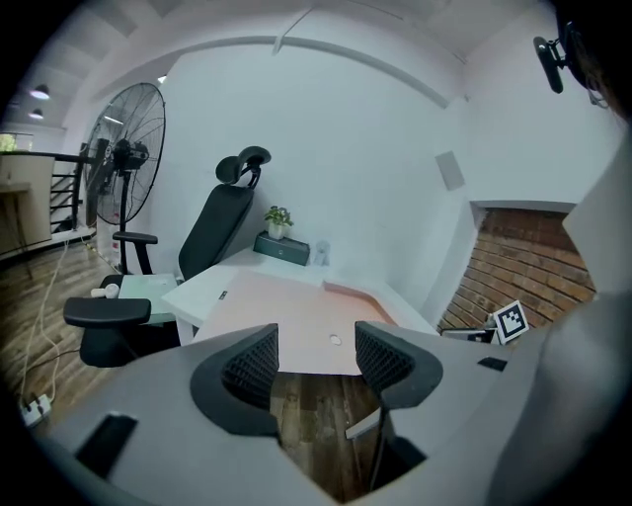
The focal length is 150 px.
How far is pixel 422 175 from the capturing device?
722mm

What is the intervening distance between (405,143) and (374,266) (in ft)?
2.455

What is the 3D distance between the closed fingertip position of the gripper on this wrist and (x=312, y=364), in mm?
164

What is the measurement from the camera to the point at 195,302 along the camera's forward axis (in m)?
0.231

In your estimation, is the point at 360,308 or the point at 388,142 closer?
the point at 360,308

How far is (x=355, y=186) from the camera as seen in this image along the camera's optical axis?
727 millimetres

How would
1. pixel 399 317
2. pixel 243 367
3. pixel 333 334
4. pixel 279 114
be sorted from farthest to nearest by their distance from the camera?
pixel 279 114 → pixel 399 317 → pixel 333 334 → pixel 243 367

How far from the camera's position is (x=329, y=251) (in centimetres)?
79.4

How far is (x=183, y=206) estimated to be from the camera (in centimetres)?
69.4

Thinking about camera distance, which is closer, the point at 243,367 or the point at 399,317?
the point at 243,367

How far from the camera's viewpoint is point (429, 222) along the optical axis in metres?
0.783

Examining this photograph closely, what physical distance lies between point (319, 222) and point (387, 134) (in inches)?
25.37

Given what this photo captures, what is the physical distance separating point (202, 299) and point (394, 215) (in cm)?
89.2

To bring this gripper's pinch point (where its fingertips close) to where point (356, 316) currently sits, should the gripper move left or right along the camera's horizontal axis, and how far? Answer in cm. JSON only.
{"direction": "right", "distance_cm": 10.3}

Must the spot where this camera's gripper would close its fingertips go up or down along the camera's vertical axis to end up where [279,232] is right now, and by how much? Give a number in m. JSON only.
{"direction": "up", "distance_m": 0.134}

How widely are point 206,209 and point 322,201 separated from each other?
22.43 inches

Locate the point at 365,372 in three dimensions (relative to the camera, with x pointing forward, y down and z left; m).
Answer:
(0.077, 0.077, -0.031)

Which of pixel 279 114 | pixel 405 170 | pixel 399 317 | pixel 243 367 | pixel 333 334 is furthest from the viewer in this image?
pixel 405 170

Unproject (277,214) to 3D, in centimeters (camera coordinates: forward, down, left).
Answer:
(62.5, -15.6, 16.9)

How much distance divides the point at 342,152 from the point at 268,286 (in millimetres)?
724

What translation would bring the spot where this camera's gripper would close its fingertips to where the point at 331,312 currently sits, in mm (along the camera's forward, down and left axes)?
(265, 111, -30)

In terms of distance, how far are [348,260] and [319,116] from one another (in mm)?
808

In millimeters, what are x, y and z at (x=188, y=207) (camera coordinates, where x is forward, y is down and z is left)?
(698, -258, 758)

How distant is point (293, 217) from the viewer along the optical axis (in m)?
0.749

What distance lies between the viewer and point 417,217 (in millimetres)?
774

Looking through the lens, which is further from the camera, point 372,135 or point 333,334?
point 372,135

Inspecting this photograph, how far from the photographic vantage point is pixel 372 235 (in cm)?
78.7
